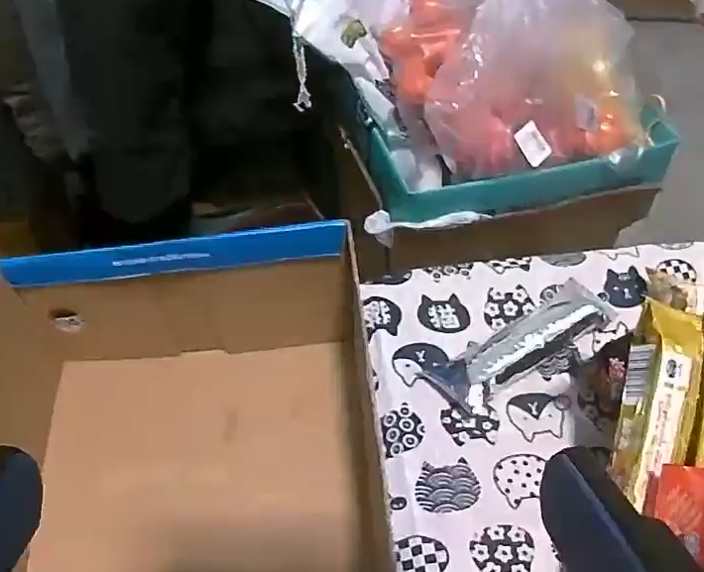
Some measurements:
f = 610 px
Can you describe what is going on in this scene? The view looks down at an open box with nothing in it on the left and a printed cloth on the right. Silver, yellow and red packaging lies on the cloth, and a container of clear plastic bags with red and orange contents is behind. Two dark gripper tips show at the lower edges.
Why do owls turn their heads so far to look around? Their eyes are fixed in their sockets, so they have to turn their heads to look in other directions.
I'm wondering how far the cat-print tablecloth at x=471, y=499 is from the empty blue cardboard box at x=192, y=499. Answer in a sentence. They're about 16.8 cm apart.
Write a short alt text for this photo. An empty cardboard box sits beside a patterned cloth with wrapped packets on it, with a teal box of bagged items behind.
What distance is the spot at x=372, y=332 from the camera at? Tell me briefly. Roughly 41.6 cm from the viewpoint.
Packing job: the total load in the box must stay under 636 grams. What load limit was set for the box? Under 636 grams
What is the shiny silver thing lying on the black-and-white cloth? A silver wrapper or packet
